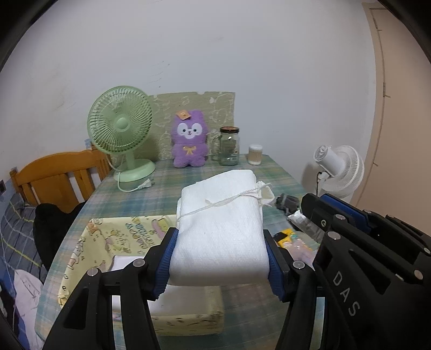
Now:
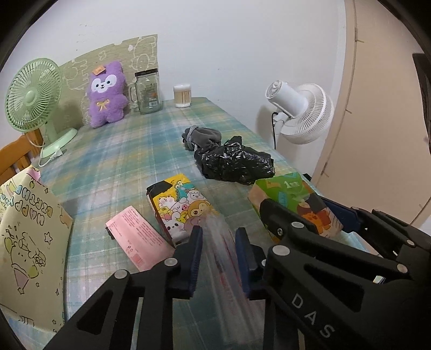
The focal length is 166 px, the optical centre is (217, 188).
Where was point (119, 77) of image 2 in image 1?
[204, 128]
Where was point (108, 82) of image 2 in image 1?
[194, 130]
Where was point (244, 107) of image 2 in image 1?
[295, 164]
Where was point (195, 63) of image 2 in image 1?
[262, 124]
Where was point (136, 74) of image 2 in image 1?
[221, 130]
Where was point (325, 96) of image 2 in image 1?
[358, 159]
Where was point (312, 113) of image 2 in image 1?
[348, 174]
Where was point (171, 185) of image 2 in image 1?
[287, 235]
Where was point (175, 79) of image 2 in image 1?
[246, 136]
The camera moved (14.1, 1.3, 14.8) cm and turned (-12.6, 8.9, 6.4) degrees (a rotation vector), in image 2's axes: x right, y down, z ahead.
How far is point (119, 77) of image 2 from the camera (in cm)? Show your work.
In image 1: (204, 128)
Lens distortion: too large to triangulate
Depth ≈ 36.7 cm
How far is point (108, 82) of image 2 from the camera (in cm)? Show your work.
In image 1: (194, 130)
Lens distortion: too large to triangulate
Depth ≈ 35.0 cm
